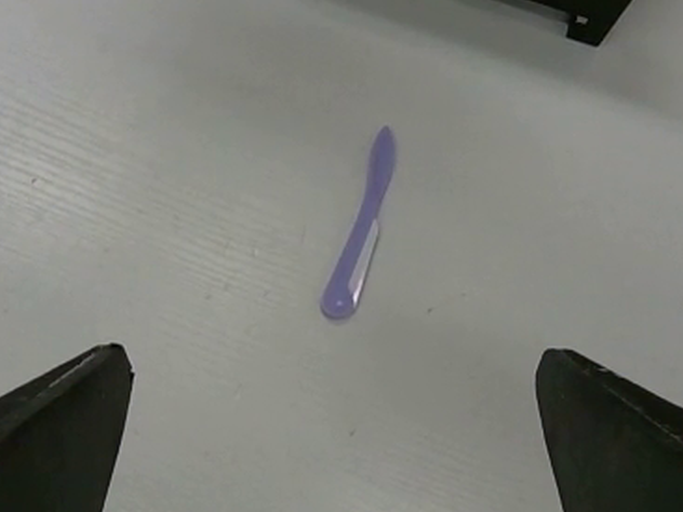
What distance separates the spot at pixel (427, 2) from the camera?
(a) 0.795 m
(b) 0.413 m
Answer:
b
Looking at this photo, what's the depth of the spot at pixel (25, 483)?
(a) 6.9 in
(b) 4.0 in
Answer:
b
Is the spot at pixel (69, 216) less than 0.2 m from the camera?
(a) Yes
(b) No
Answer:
b
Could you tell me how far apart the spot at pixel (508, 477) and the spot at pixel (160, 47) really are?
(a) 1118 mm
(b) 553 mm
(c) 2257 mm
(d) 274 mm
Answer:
d
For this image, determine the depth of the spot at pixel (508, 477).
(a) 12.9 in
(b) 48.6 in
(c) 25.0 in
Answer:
a
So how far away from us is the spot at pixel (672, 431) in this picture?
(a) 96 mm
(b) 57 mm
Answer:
a
